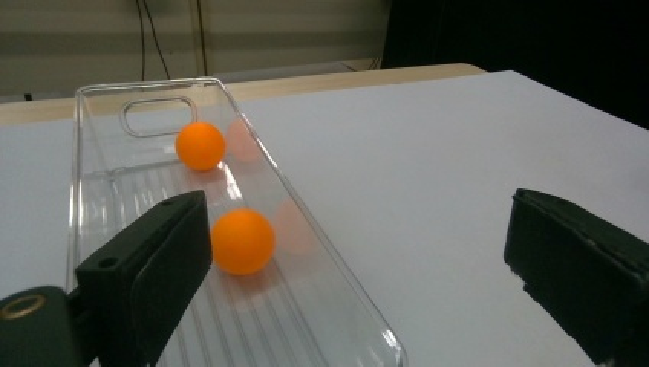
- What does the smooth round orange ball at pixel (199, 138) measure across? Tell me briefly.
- Roughly 36 mm.
